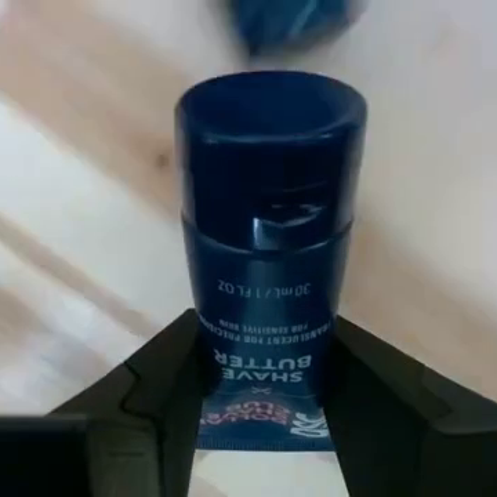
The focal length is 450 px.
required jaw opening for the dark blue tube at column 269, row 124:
27 mm
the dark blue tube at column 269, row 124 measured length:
73 mm
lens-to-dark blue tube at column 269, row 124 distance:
64 mm
